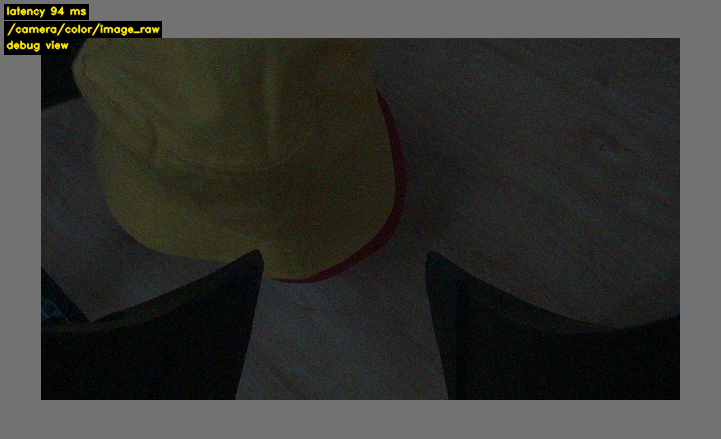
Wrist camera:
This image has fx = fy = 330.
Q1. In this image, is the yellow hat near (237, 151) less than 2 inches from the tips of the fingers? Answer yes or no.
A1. No.

